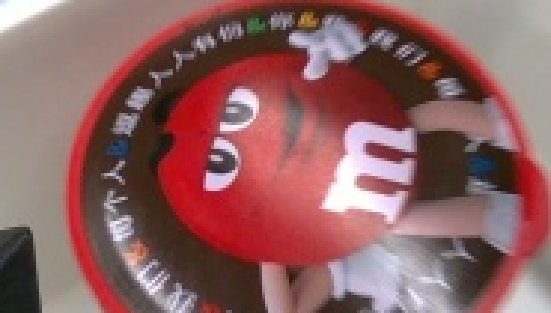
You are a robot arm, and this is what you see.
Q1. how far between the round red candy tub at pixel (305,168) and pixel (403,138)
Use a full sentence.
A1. In the real scene, the round red candy tub at pixel (305,168) and pixel (403,138) are separated by 0.014 m, point to point.

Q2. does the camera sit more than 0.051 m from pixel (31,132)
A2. Yes

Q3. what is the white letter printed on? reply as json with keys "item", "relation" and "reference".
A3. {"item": "white letter m", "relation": "on", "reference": "red cartoon character"}

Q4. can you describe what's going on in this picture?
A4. a round container with a red rim fills most of the view, sitting on a pale surface. its brown top shows a red cartoon candy character with arms and legs, with chinese characters curving around the edge. a dark object pokes in at the lower left, and the picture is a bit blurry.

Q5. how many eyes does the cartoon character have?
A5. it has two eyes.

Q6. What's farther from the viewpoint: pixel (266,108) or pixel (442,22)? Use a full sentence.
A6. Of the pair pixel (266,108) and pixel (442,22), the one farther out is pixel (442,22).

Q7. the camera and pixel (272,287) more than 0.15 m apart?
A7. No

